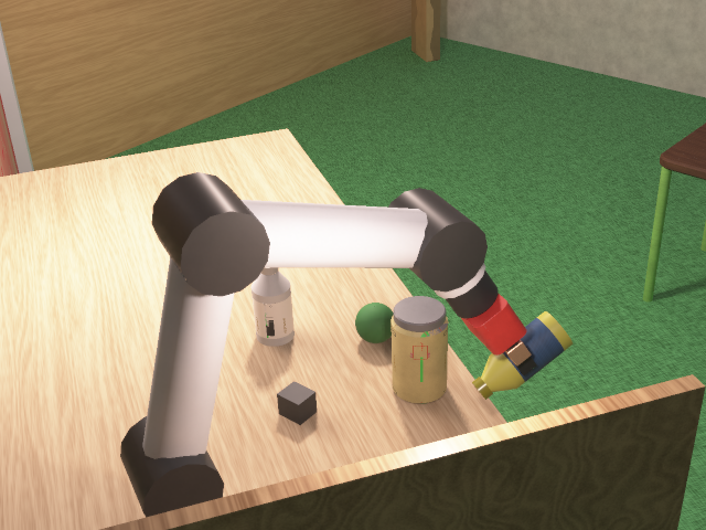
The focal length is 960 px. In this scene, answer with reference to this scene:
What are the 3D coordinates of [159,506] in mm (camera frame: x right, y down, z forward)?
(-217, 271, 1069)

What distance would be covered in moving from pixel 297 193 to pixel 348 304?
1.474 feet

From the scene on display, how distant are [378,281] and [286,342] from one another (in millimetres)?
244

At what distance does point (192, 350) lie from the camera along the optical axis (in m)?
1.014

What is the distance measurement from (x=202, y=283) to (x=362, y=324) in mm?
602

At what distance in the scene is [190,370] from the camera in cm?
102.4

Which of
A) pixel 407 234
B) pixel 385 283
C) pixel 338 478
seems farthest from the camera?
pixel 385 283

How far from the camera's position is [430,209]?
3.835ft

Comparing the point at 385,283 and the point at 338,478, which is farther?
the point at 385,283

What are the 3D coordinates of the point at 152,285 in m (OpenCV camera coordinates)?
(-0.367, 0.037, 1.746)

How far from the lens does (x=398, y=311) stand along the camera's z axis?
1383mm

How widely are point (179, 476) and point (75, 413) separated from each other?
440 millimetres

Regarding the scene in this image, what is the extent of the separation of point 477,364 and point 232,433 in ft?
4.297

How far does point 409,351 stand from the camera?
1.379m

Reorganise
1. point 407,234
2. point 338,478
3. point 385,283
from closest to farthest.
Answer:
point 338,478 < point 407,234 < point 385,283

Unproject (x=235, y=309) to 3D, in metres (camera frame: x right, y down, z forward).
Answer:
(-0.206, 0.078, 1.668)

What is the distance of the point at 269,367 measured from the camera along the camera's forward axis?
1.522 metres

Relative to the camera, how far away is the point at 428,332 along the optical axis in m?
1.364

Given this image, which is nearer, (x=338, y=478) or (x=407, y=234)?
(x=338, y=478)

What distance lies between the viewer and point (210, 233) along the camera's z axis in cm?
93.8

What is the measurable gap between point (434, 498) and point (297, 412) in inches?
20.98

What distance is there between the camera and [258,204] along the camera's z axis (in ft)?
3.322
